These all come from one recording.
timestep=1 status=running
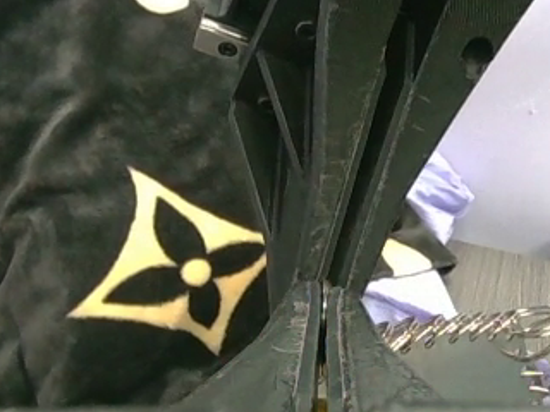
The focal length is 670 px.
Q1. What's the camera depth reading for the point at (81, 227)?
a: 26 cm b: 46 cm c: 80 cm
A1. b

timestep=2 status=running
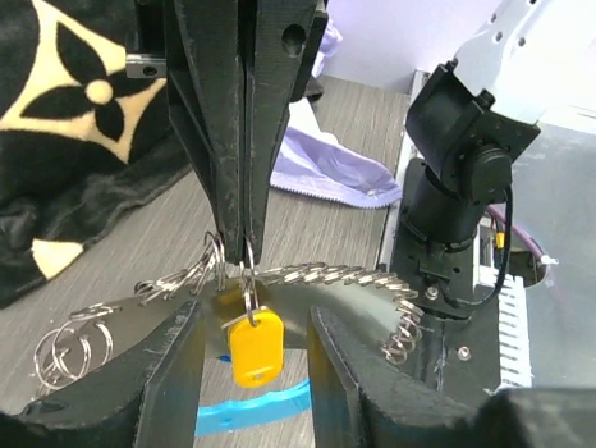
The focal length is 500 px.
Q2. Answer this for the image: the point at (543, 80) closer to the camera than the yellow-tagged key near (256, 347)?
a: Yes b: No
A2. b

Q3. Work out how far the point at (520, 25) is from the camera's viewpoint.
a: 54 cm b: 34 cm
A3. b

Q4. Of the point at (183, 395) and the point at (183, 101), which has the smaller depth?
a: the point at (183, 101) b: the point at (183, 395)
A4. b

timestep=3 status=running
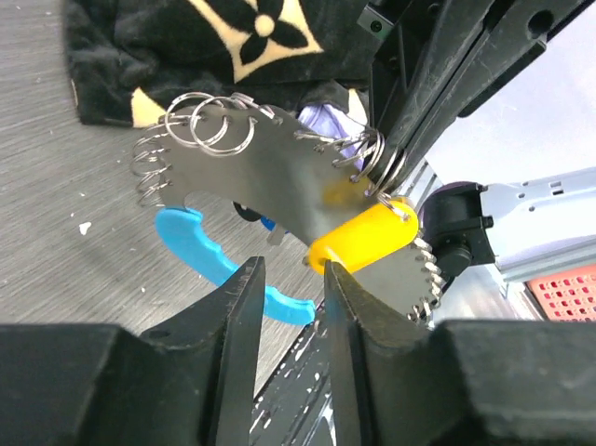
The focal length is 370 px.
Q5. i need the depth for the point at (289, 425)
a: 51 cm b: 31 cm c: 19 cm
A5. b

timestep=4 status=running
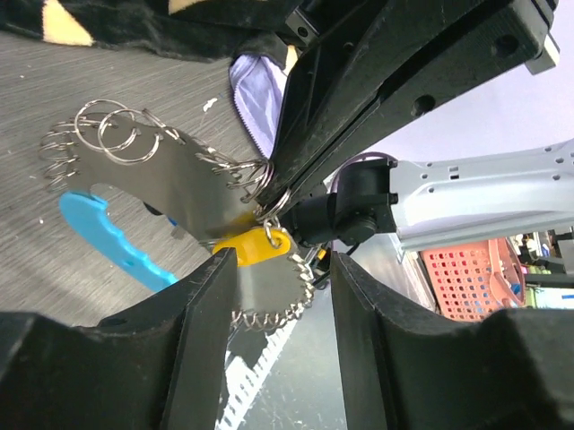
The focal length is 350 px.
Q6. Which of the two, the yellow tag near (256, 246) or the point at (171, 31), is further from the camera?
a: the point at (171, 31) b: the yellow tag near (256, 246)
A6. a

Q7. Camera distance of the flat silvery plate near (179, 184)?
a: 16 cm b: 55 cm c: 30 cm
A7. a

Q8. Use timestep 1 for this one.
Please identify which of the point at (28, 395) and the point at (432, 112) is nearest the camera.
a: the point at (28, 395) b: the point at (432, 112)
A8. b

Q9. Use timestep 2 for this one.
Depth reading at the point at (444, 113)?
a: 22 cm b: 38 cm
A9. b

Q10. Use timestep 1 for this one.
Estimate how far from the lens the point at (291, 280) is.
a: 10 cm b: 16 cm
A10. b

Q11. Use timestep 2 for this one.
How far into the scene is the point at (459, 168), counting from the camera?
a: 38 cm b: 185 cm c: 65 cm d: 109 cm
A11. a

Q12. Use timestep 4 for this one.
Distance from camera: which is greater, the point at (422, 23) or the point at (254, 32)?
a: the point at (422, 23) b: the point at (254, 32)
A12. b

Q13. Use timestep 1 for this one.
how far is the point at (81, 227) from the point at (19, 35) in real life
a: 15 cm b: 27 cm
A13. a

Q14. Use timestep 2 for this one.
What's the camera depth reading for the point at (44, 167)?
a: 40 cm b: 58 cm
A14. a

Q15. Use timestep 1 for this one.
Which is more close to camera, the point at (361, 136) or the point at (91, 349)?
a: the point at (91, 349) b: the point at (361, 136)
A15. b

